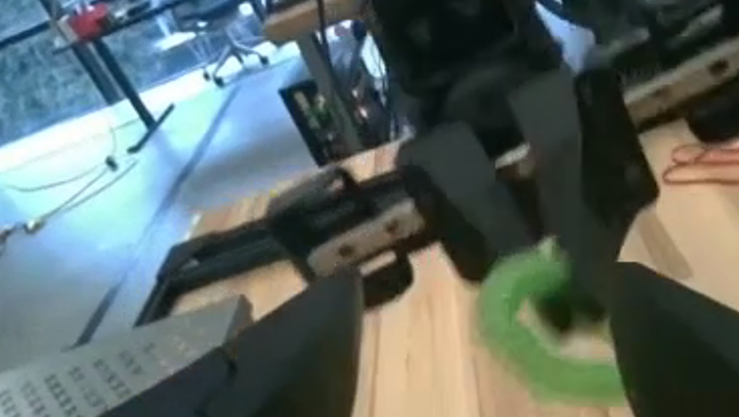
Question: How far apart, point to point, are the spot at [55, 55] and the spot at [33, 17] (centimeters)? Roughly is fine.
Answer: 28

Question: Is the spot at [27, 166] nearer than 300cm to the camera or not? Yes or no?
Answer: No

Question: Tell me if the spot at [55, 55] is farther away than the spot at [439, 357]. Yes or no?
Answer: Yes

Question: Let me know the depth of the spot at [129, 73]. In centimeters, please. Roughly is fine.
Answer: 467

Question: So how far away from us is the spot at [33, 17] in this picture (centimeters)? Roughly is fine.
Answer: 459

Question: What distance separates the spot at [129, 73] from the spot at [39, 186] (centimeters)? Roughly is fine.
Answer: 95

